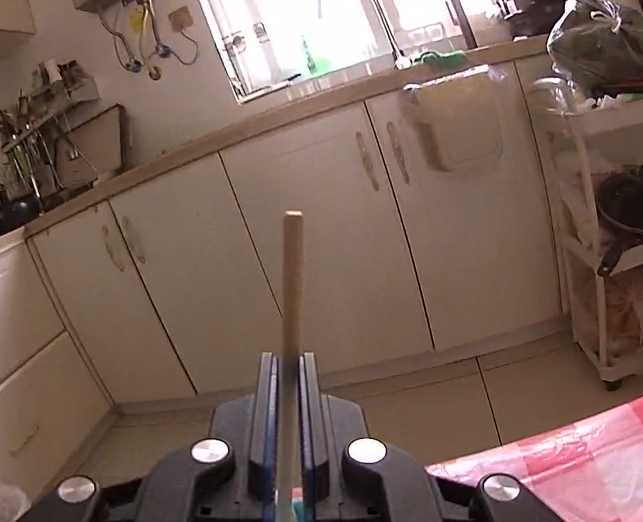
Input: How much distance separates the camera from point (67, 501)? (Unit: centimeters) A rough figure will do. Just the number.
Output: 6
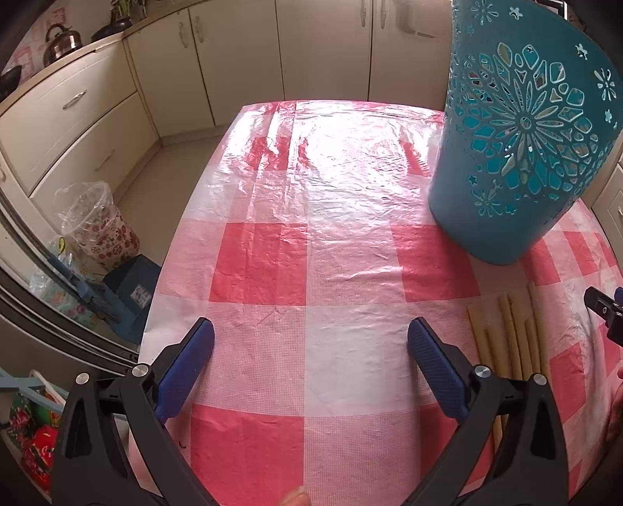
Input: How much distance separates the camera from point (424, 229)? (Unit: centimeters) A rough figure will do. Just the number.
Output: 15
